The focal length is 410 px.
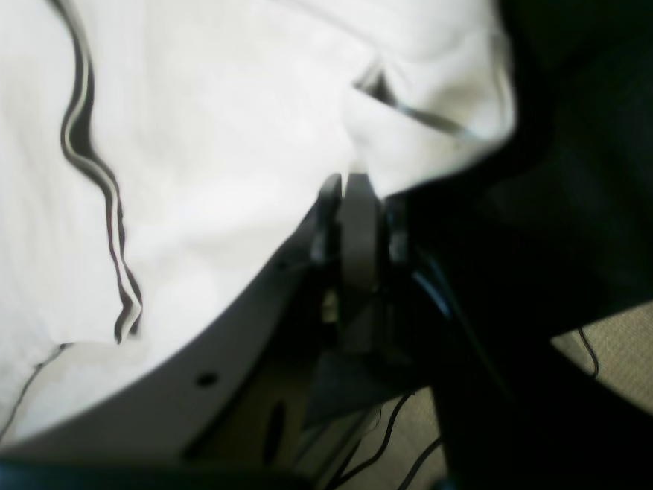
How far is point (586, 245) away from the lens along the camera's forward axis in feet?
0.33

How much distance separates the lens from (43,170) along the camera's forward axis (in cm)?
23.1

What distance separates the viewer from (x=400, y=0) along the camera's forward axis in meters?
0.10

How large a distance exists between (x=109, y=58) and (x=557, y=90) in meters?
0.18

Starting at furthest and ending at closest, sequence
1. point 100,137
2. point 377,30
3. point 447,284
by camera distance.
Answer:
point 100,137
point 377,30
point 447,284

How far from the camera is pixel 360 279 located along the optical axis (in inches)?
3.59

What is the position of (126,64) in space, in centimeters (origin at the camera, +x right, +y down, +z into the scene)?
(-8.2, -7.5, 17.6)

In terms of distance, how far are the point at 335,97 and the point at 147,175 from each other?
10.8cm

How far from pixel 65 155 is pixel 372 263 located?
0.19 m

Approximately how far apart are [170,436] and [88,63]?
19.3 cm

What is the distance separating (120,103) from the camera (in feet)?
0.61

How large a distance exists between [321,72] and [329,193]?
43 mm

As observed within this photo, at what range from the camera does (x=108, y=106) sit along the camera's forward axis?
192 millimetres

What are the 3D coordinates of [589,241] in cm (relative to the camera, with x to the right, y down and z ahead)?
(6.9, -0.1, 10.0)

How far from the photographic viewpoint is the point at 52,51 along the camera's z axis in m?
0.20

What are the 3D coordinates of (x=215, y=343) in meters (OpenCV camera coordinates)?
(-0.017, 0.016, 0.067)

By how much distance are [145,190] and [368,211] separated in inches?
5.36

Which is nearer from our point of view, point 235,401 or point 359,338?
point 235,401

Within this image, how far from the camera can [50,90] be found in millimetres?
213

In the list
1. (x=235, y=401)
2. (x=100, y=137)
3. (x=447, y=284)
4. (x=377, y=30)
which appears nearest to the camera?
(x=235, y=401)

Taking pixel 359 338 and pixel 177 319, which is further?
pixel 177 319

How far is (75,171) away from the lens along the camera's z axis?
0.699 ft

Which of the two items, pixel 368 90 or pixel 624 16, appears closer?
pixel 624 16
